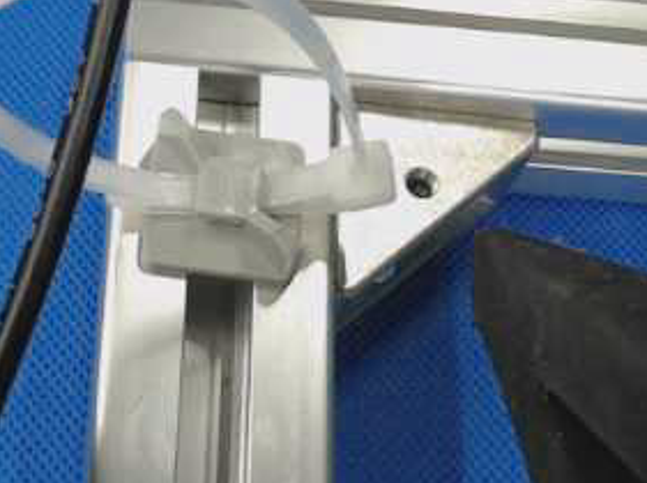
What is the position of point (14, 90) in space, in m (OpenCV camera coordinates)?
(-0.048, -0.023, 0.230)

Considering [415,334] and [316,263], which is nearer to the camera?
[316,263]

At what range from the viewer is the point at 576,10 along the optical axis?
0.718ft

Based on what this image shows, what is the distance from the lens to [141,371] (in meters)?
0.186

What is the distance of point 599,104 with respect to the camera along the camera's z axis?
212 mm

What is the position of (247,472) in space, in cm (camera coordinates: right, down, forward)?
(-0.9, 2.8, 18.1)

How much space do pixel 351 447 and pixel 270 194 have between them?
4.4 cm

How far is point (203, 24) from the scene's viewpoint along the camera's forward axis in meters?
0.206

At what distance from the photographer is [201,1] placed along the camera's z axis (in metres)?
0.210

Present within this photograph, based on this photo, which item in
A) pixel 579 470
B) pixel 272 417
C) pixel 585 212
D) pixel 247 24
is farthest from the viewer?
pixel 585 212

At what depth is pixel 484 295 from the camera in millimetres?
156

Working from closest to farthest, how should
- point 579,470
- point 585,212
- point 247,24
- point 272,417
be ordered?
point 579,470
point 272,417
point 247,24
point 585,212

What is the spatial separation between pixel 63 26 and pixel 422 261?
69 mm

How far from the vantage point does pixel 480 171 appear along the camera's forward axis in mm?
210

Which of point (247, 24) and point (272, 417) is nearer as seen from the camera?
point (272, 417)

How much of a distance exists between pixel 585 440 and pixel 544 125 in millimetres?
92

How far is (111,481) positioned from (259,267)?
0.032m

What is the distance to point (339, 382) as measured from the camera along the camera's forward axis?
0.717ft

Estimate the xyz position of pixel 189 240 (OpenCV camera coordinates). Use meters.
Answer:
(-0.017, 0.000, 0.188)

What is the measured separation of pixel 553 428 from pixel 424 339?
8.8 centimetres

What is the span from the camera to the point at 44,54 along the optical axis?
234 mm

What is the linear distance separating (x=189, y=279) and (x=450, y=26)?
55 millimetres
